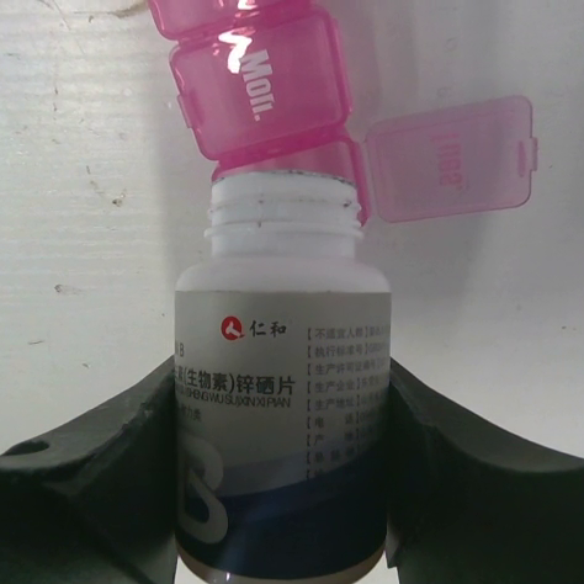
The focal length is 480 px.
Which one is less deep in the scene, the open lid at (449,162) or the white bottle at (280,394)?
the white bottle

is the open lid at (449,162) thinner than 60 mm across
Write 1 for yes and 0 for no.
1

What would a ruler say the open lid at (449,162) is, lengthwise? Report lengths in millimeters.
40 mm

